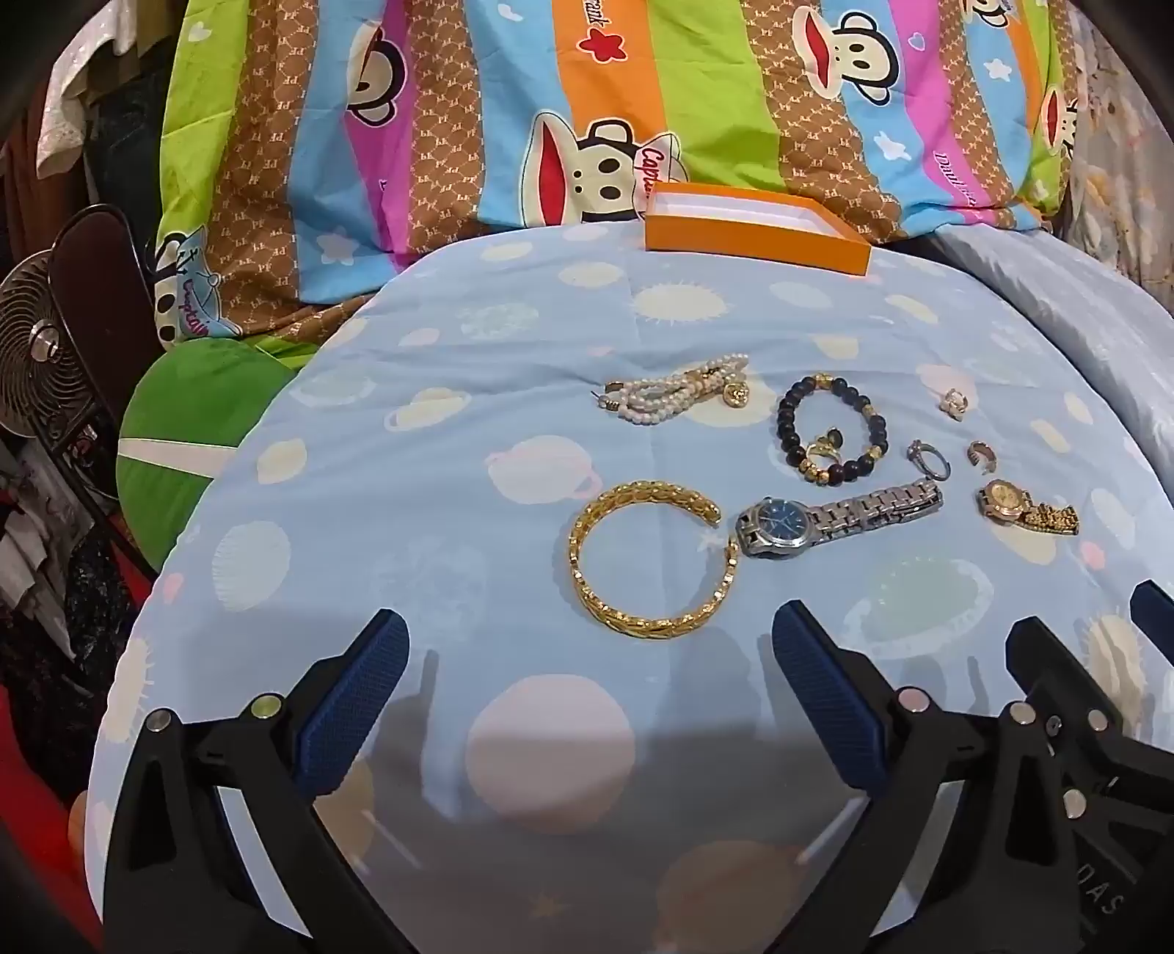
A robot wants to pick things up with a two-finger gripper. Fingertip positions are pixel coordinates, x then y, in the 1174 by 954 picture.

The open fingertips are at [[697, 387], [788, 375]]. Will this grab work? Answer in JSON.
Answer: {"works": false, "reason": "finger_hits_object"}

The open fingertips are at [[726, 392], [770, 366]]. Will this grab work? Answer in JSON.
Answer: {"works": false, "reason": "slips"}

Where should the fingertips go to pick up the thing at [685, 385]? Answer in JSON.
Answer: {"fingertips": [[679, 360], [724, 421]]}

